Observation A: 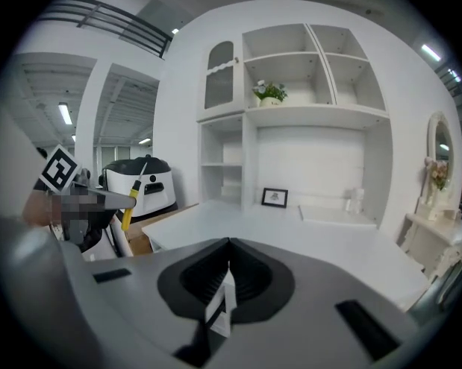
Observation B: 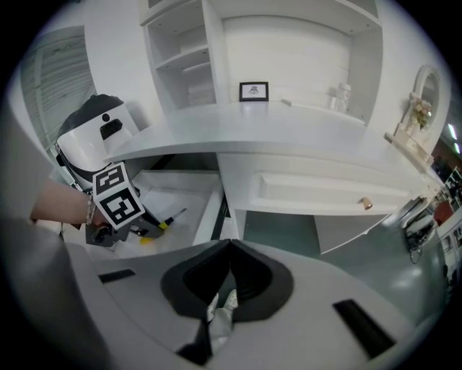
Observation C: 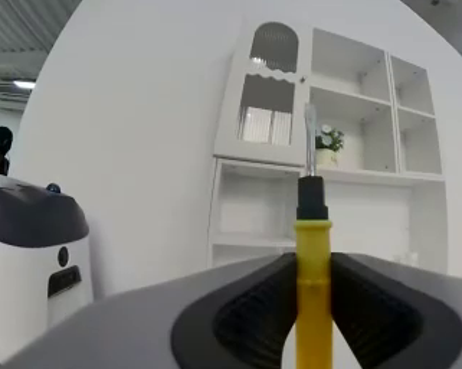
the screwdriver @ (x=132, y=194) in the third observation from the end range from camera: 192mm
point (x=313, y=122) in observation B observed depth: 170mm
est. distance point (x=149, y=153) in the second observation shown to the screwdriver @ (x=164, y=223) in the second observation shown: 189mm
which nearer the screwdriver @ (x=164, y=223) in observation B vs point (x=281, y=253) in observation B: point (x=281, y=253) in observation B
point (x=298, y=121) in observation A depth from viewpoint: 512mm
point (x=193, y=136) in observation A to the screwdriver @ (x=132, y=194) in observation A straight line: 889mm
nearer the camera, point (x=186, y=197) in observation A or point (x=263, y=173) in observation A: point (x=263, y=173) in observation A
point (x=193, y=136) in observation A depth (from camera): 943mm
